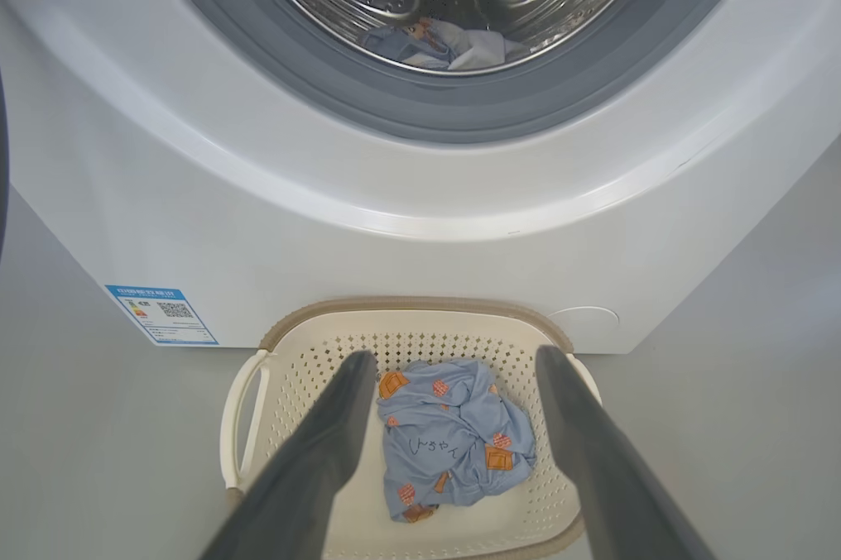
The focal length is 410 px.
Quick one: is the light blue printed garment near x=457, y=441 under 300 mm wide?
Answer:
yes
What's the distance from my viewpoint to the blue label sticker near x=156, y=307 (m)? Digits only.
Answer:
0.383
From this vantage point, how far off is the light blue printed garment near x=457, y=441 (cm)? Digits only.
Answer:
41.6
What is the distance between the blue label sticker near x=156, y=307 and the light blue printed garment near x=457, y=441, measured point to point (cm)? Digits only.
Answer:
32.1
